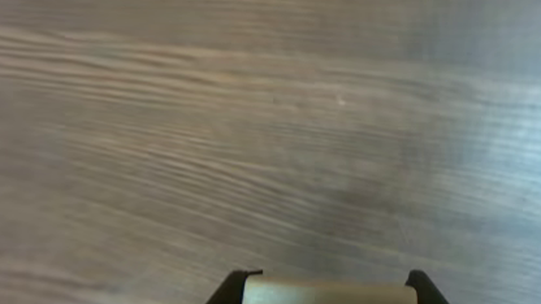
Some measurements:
Tell me the distance between the surface at (338, 83) and the surface at (230, 253). Measure in cm.
Answer: 11.6cm
Depth reading at the surface at (289, 142), in cm?
Answer: 23.9cm
Who's closer to the camera, the surface at (86, 25) or the surface at (338, 83)?
Answer: the surface at (338, 83)
Need the farther of the surface at (8, 251) and the surface at (194, 81) from the camera.
Answer: the surface at (8, 251)
depth from camera for the surface at (230, 253)
Measure in cm.
Answer: 25.1cm
Tell me the distance from the viewpoint to the surface at (414, 195). Measure in cm.
Answer: 21.0cm
